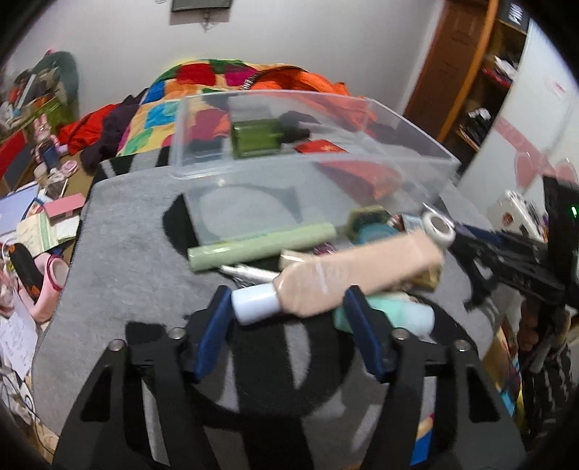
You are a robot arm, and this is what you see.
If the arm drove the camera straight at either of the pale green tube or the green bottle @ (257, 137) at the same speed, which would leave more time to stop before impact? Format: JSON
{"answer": "the green bottle"}
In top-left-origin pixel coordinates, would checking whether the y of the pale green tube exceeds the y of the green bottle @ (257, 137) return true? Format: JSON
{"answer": "yes"}
